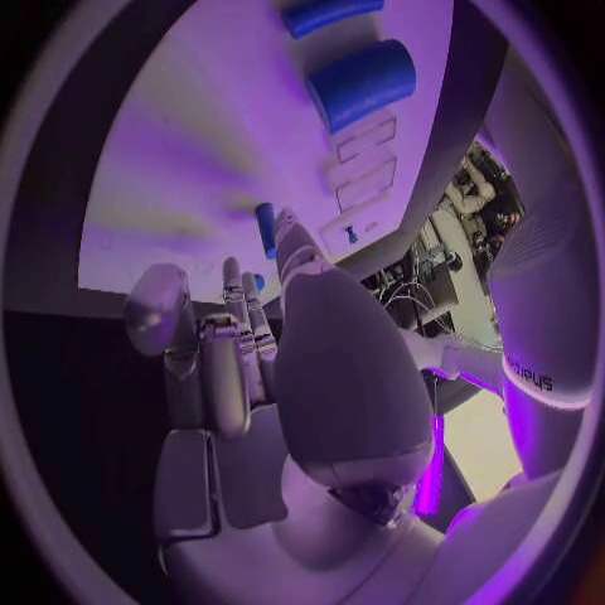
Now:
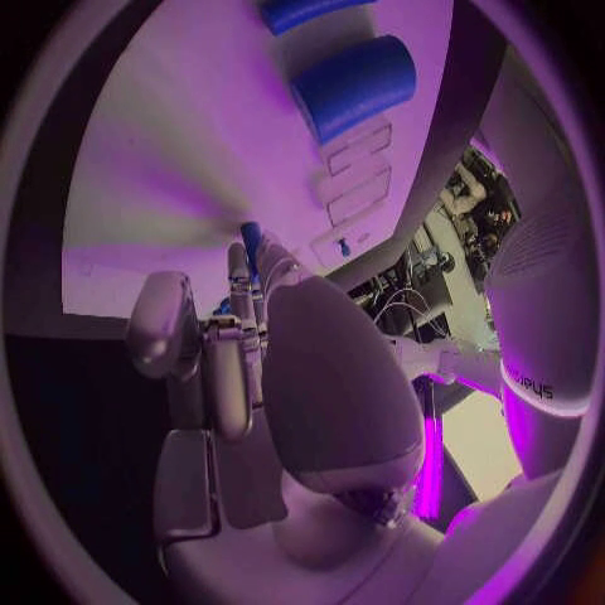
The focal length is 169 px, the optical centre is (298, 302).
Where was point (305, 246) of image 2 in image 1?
[315, 231]
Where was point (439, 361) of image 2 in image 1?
[442, 355]
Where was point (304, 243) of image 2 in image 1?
[314, 229]
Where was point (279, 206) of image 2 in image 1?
[292, 191]
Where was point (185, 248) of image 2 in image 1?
[203, 228]
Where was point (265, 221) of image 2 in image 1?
[280, 203]
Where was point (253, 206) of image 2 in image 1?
[269, 189]
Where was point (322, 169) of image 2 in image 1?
[332, 157]
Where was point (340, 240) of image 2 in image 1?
[348, 227]
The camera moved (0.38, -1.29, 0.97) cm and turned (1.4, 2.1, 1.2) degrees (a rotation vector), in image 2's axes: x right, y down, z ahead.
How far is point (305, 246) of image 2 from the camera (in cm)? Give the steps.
Same point in image 1: (315, 231)
Lens distortion: too large to triangulate
Estimated depth ≈ 21.8 cm
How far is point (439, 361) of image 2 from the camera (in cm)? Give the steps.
Same point in image 1: (442, 355)
Lens distortion: too large to triangulate
Estimated depth ≈ 39.4 cm
